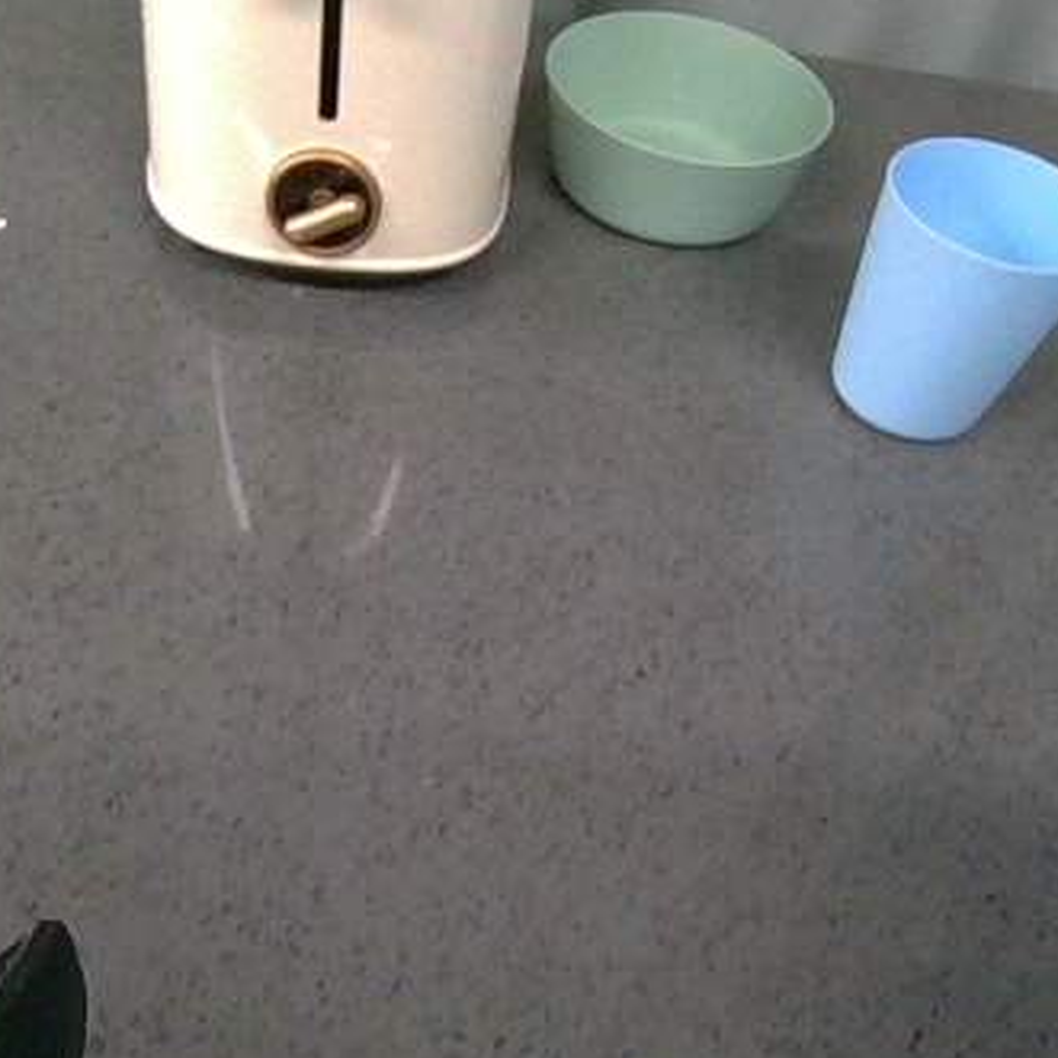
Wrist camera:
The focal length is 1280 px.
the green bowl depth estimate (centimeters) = 57.2
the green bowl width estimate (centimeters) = 11.3
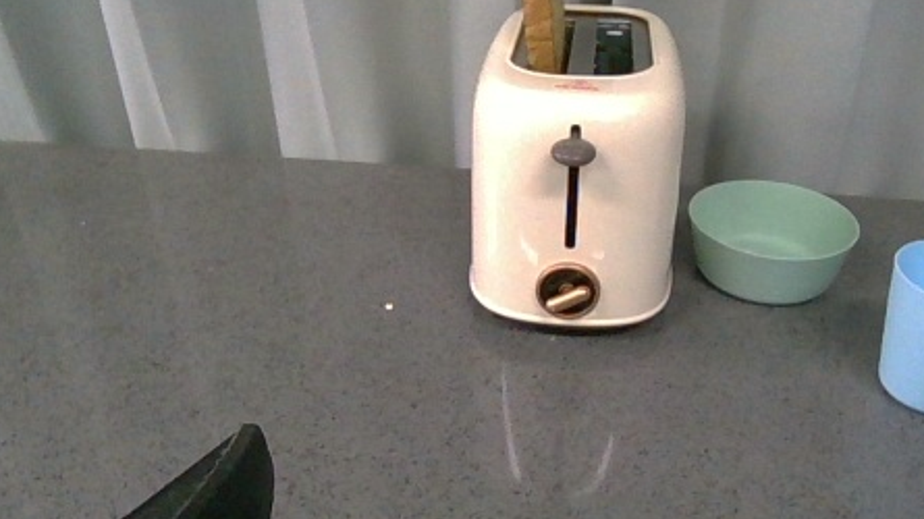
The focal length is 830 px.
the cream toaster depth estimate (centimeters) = 44.8
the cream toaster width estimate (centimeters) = 12.1
